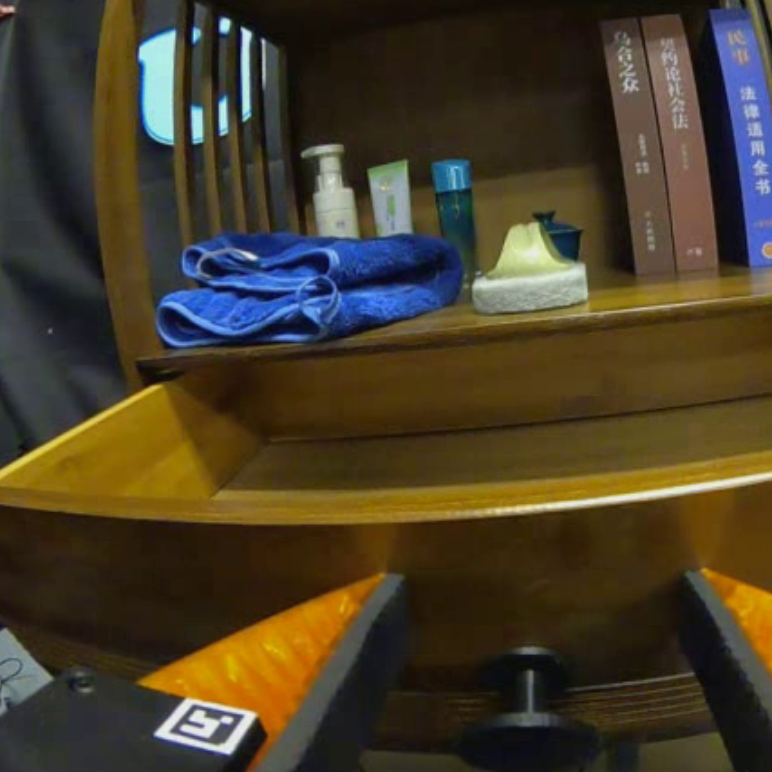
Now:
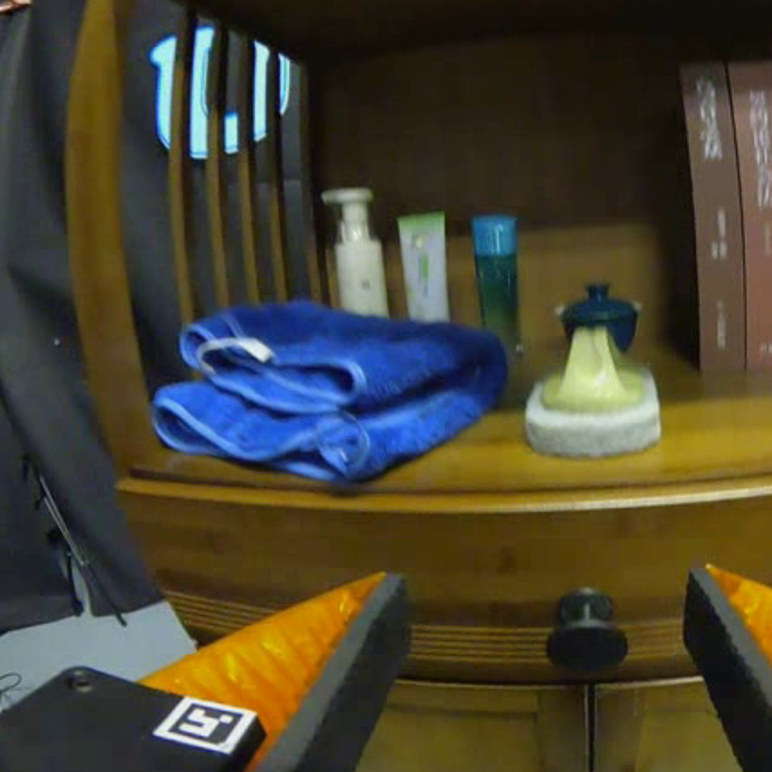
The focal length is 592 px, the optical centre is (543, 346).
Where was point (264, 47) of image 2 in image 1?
[249, 33]
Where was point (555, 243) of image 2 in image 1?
[508, 187]
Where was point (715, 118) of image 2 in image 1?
[631, 60]
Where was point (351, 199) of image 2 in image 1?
[326, 153]
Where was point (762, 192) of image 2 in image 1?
[676, 119]
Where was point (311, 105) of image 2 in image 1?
[290, 86]
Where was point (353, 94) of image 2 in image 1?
[326, 73]
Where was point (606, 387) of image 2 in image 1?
[538, 257]
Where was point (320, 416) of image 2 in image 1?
[301, 293]
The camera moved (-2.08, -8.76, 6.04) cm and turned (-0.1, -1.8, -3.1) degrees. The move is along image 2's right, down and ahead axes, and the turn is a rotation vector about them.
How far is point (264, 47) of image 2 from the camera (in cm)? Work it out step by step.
Same point in image 1: (249, 33)
Lens distortion: too large to triangulate
Depth by eye ≈ 44.8 cm
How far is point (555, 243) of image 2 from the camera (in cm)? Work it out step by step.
Same point in image 1: (508, 187)
Lens distortion: too large to triangulate
Depth by eye ≈ 59.4 cm
